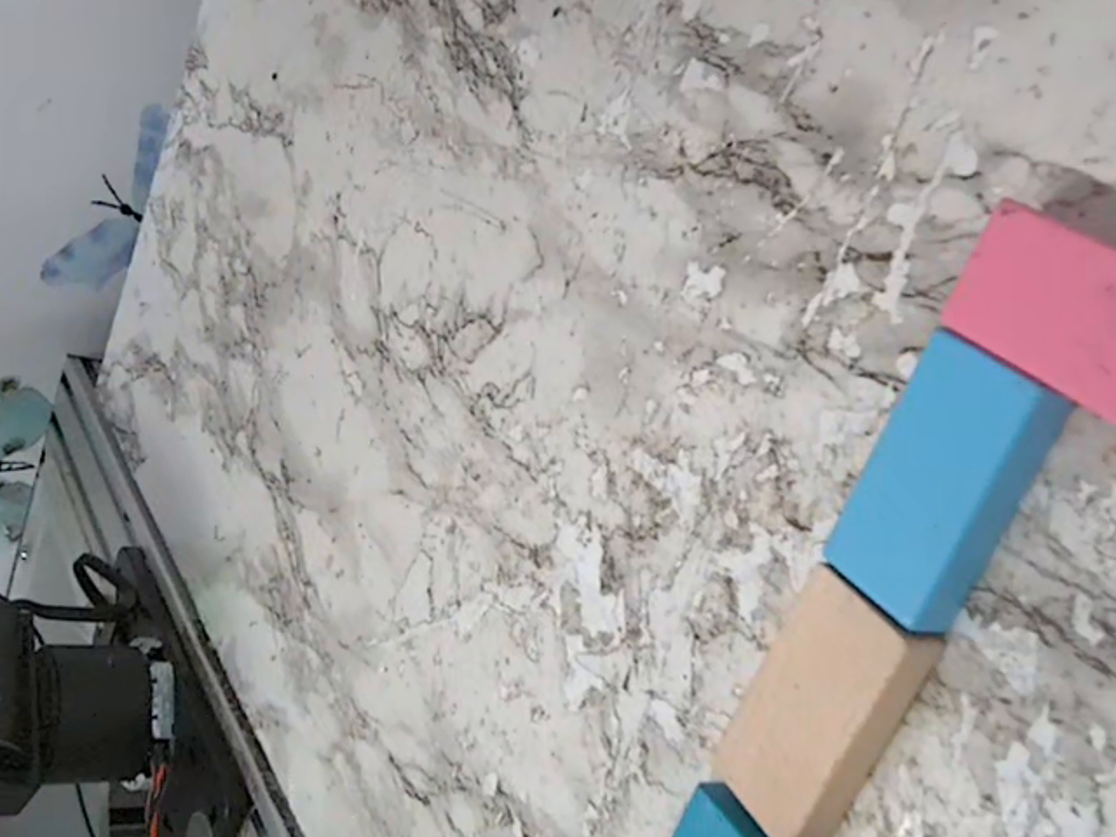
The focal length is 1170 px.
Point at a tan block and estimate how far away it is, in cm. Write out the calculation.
Position in the image: (839, 677)
Edge pixels: (751, 816), (878, 612)
Apparent size = sqrt((878 - 751)^2 + (816 - 612)^2) = 240 px
Physical size ≈ 5.8 cm
Depth = focal length * physical size / apparent size = 1170 * 5.8 / 240 = 28.3 cm
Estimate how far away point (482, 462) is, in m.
0.420
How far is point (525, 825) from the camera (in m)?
0.374
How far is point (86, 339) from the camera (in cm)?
84.2
